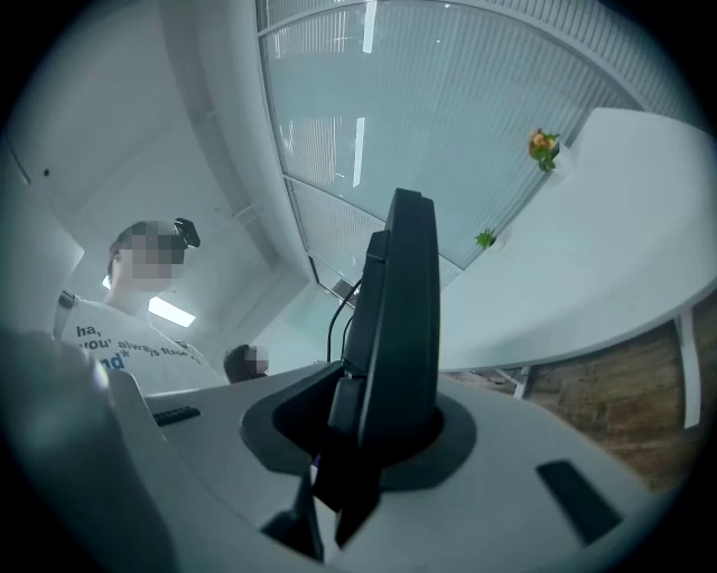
nearer the camera? pixel (213, 315) or pixel (478, 240) The closer one is pixel (478, 240).
Which is nearer to the camera, would you say: pixel (294, 310) or pixel (419, 312)? Pixel (419, 312) is closer to the camera.
what is distance of pixel (244, 272) to the camera
Measure in metres. A rough figure will do. Pixel (244, 272) sits about 2.5 meters away.
What depth does the camera see pixel (370, 180) at? Measure in metres. A rough figure will do. Roughly 0.8 meters.
